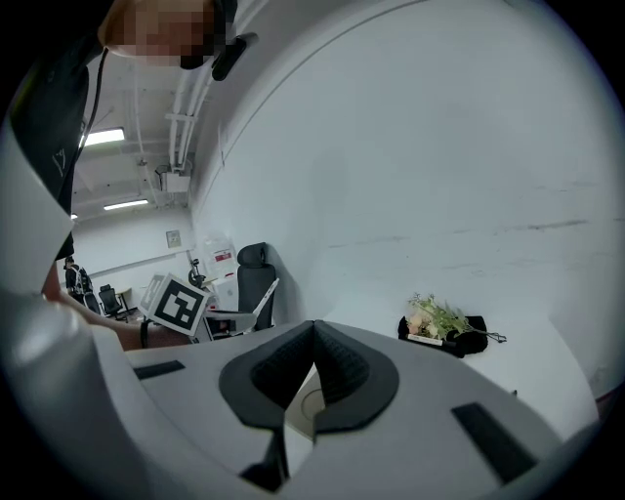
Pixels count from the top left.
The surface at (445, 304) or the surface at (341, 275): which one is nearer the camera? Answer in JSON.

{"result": "surface at (445, 304)"}

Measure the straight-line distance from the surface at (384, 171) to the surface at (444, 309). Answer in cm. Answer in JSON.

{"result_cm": 52.2}

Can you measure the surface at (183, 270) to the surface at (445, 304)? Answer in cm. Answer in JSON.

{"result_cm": 576.8}

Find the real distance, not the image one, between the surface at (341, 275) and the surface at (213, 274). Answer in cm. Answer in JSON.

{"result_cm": 147.3}

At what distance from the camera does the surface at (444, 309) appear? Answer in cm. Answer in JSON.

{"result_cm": 38.5}

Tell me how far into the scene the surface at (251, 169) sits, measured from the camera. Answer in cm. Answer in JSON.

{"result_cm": 100.4}

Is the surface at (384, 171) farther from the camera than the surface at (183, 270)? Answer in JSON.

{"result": false}

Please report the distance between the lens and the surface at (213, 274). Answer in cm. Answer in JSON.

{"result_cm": 143.5}

